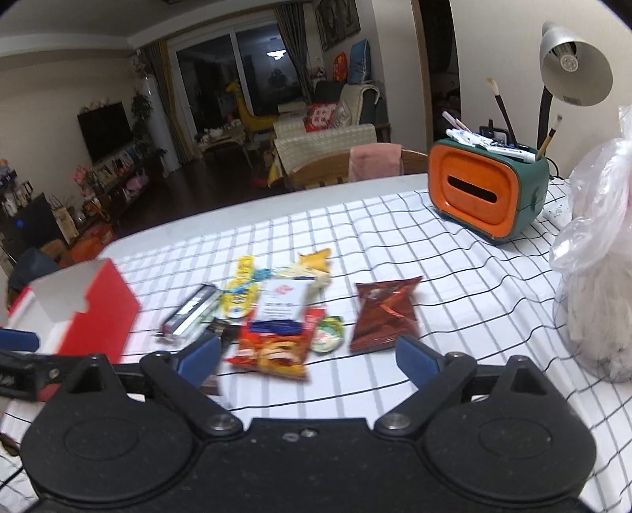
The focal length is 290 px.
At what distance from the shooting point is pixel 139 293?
480mm

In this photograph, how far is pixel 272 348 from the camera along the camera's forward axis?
11.81 inches

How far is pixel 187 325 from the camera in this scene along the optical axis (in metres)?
0.373

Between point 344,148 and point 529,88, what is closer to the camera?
point 529,88

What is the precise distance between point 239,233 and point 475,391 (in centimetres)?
55.0

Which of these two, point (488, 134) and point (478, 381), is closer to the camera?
point (478, 381)

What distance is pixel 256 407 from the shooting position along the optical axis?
0.280m

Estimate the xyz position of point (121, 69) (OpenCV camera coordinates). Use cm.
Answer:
(-286.9, -302.7, 297.6)

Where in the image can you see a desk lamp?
(573, 67)

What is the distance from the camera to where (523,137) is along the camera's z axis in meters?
0.675

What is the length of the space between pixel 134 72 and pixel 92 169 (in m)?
2.064

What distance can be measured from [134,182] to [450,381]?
4.056m

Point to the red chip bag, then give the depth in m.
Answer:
(277, 347), 0.300 m

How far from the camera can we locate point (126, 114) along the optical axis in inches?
128.07

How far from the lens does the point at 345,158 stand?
2.664ft

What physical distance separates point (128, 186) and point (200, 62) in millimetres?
2412

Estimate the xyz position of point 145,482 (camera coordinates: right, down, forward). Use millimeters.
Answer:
(-28, 37, 35)

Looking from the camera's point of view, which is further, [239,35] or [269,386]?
[239,35]

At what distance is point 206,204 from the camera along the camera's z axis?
2.676 metres

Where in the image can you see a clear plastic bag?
[597, 257]
